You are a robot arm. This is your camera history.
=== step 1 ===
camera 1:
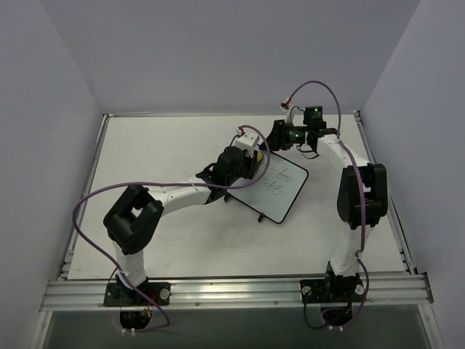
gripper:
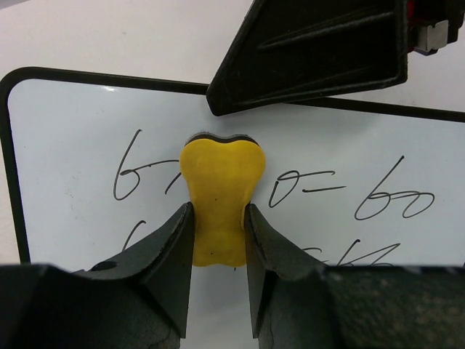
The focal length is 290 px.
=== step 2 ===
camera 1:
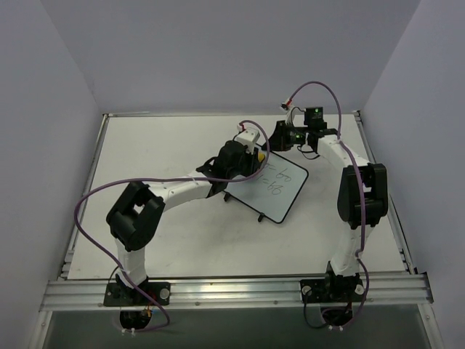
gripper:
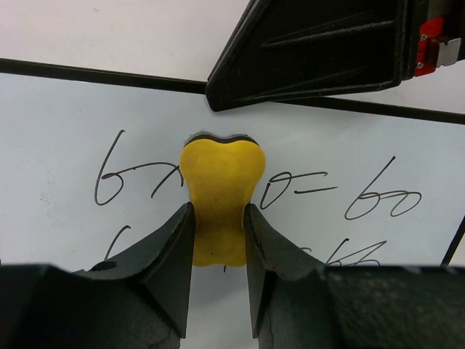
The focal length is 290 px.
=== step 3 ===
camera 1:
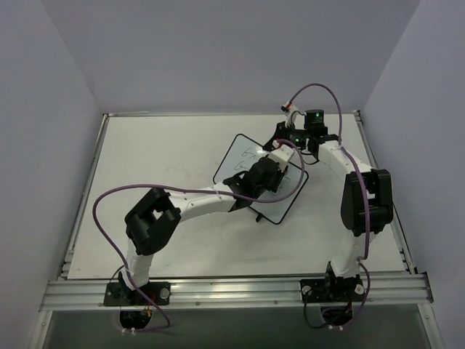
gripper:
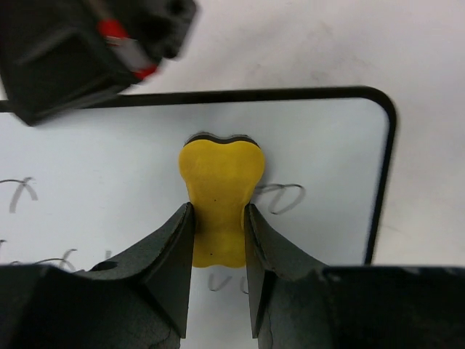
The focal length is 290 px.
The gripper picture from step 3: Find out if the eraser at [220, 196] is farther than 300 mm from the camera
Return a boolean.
False
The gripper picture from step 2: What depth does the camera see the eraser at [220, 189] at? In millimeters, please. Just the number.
141
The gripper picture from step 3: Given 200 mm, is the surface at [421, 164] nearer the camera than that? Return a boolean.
False
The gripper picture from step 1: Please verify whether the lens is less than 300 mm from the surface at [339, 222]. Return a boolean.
True
